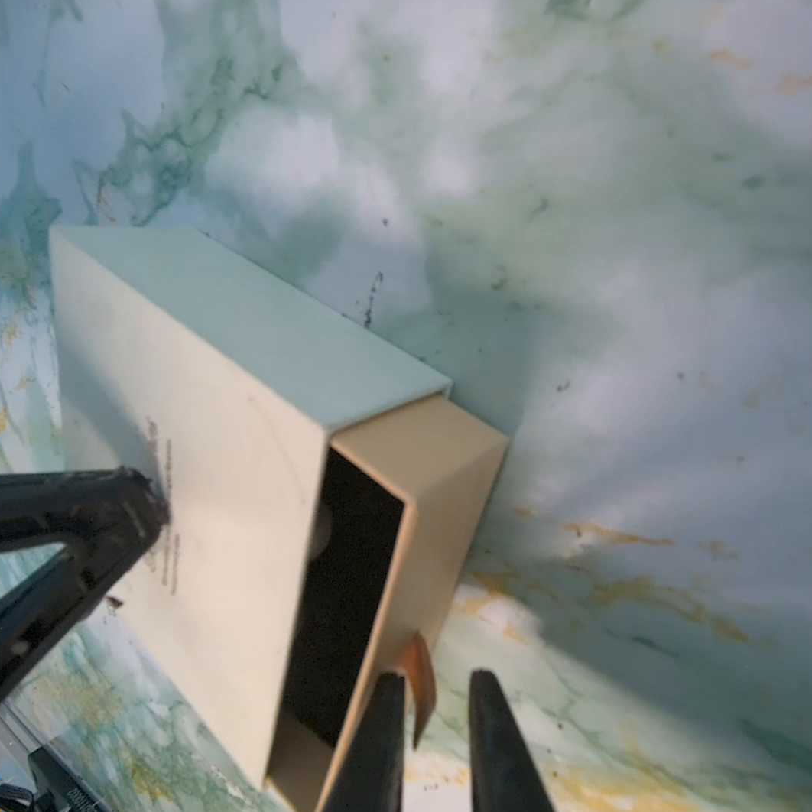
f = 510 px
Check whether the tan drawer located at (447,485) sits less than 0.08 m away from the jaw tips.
yes
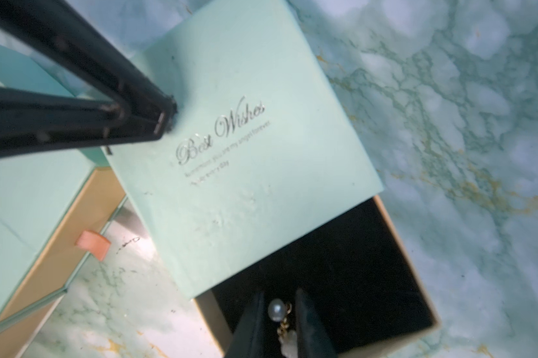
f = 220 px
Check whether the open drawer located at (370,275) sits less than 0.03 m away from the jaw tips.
no
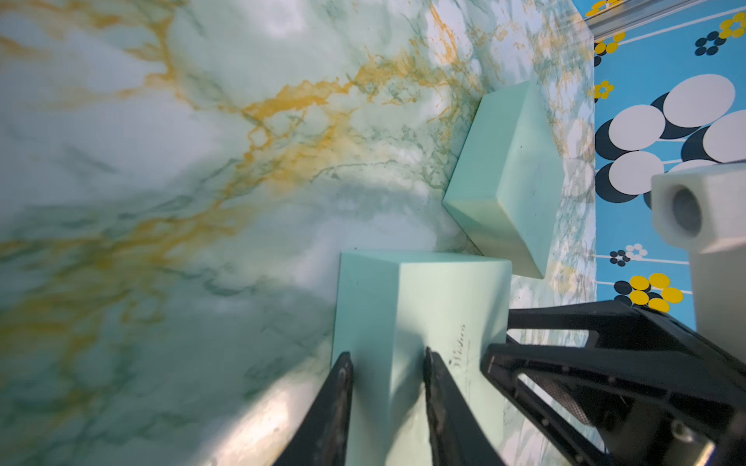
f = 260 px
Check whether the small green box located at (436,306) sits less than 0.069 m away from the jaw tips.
yes
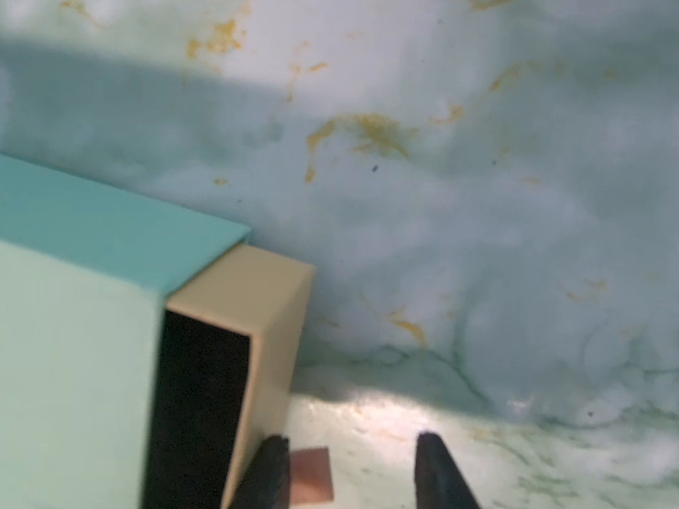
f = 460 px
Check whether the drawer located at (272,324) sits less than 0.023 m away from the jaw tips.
no
